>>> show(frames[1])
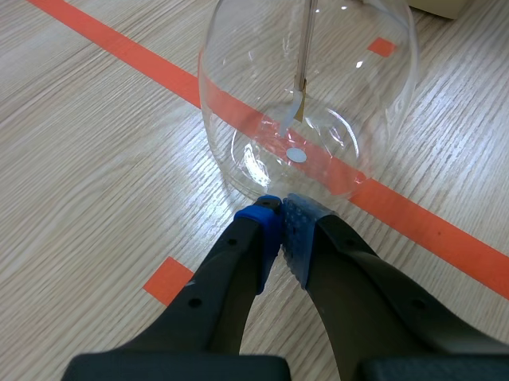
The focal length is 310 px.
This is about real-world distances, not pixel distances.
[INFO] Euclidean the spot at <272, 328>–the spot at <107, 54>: 22.3 centimeters
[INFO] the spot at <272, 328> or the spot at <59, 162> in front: the spot at <272, 328>
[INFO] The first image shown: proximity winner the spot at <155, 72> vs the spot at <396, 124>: the spot at <396, 124>
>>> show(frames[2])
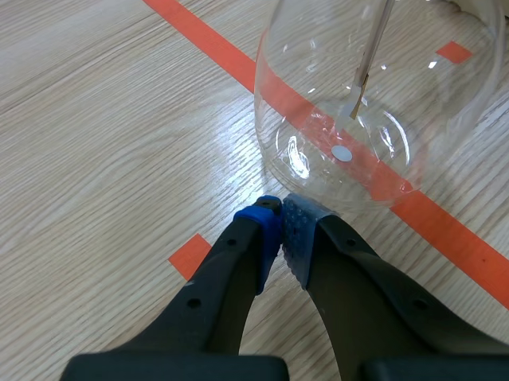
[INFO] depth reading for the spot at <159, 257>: 15.5 centimeters
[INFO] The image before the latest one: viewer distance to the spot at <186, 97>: 21.0 centimeters
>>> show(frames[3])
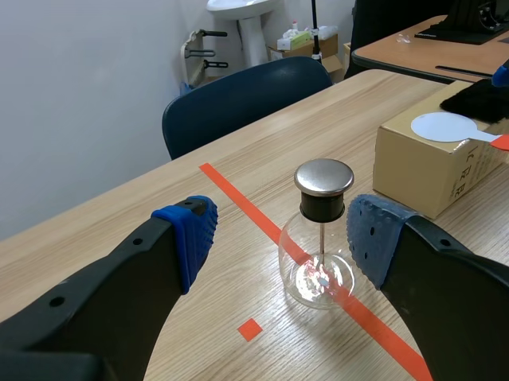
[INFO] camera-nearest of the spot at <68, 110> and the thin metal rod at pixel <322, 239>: the thin metal rod at pixel <322, 239>
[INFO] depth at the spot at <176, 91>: 215.9 centimeters
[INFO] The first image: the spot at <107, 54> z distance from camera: 23.5 centimeters
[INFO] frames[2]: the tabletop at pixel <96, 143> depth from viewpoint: 18.9 centimeters
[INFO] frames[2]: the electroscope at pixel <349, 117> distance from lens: 18.5 centimeters
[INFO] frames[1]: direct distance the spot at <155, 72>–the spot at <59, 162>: 8.8 centimeters
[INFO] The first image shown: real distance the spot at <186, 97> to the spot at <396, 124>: 13.5 centimeters
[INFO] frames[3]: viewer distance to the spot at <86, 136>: 147.5 centimeters
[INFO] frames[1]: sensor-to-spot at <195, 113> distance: 20.2 centimeters
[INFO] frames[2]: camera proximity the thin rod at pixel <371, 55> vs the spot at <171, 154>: the thin rod at pixel <371, 55>
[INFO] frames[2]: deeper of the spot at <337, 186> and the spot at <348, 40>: the spot at <348, 40>
